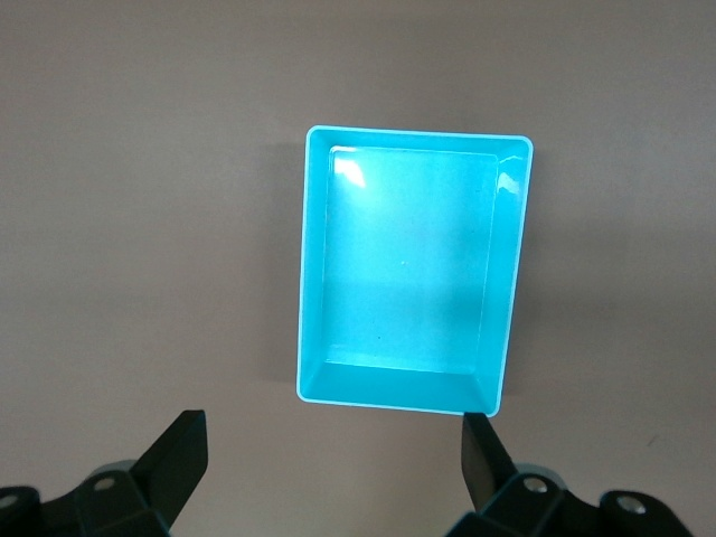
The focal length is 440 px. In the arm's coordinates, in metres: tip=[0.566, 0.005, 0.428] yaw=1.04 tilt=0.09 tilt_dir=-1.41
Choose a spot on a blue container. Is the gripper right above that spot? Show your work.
Blue container: pixel (414, 215)
Spot straight below the gripper: (375, 273)
Error right in the image ≈ 0.053 m
Error up in the image ≈ 0.078 m
Image right, in the arm's axes = (cos(yaw), sin(yaw)) = (cos(1.04), sin(1.04)) = (0.506, 0.862)
Image up, in the arm's axes = (-sin(yaw), cos(yaw)) = (-0.862, 0.506)
Move = error right × image right + error up × image up = 0.053 × (0.506, 0.862) + 0.078 × (-0.862, 0.506) = (-0.040, 0.085) m
Goal = tip + move = (0.566, 0.005) + (-0.040, 0.085) = (0.526, 0.090) m
Distance to move = √((-0.040)² + 0.085²) = 0.094 m
Lined up (within 0.02 m)? 0.094 ≥ 0.02, so no
